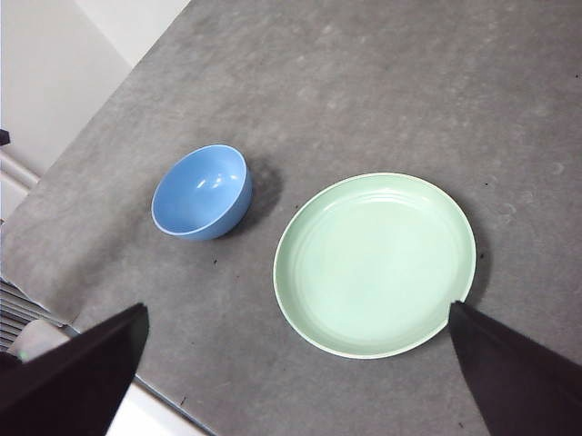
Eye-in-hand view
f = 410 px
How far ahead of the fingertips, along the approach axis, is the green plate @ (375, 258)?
27.1 centimetres forward.
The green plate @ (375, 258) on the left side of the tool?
no
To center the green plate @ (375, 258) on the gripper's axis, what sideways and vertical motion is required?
7.8 centimetres right / 11.9 centimetres down.
